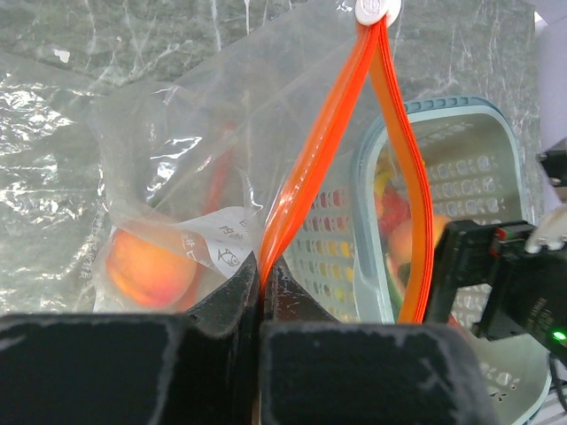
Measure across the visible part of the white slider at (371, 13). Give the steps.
Physical span ~ 1.7 cm
Opposite edges: (355, 13), (400, 13)
Apparent span = 400 - 355 = 45 px
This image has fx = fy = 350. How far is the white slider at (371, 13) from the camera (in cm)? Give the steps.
Distance = focal length * physical span / apparent span = 350 * 1.7 / 45 = 13.2 cm
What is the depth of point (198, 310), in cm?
8.0
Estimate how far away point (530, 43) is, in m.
0.66
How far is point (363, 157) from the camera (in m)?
0.24
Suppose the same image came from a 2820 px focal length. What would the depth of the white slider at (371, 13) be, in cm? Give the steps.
Distance = focal length * physical span / apparent span = 2820 * 1.7 / 45 = 106.5 cm
